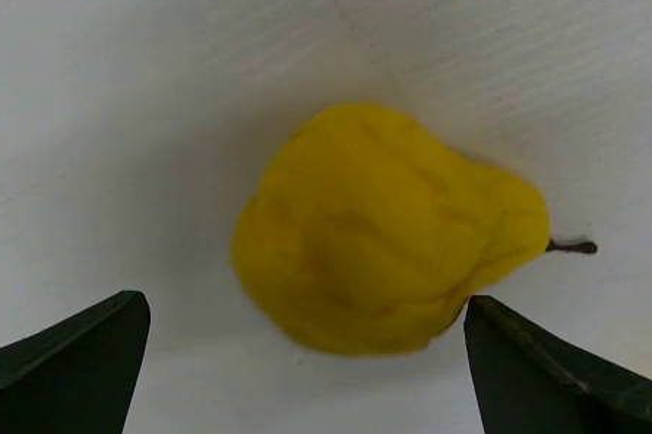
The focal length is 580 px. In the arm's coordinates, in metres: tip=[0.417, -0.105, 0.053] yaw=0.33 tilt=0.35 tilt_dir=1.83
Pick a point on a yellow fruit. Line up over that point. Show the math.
Yellow fruit: at (369, 235)
Where the gripper would land: (303, 306)
Offset right in the picture ≈ 0.016 m
Offset up in the picture ≈ 0.024 m
Picture right, in the arm's axes = (cos(yaw), sin(yaw)) = (cos(0.33), sin(0.33)) = (0.946, 0.324)
Picture up, in the arm's axes = (-sin(yaw), cos(yaw)) = (-0.324, 0.946)
Move = offset right * picture right + offset up * picture up = 0.016 * (0.946, 0.324) + 0.024 * (-0.324, 0.946) = (0.007, 0.028) m
Goal = tip + move = (0.417, -0.105) + (0.007, 0.028) = (0.424, -0.077) m
Length of the move = sqrt(0.007^2 + 0.028^2) = 0.029 m
Lined up before moving (within 0.02 m)? 0.029 >= 0.02, so no
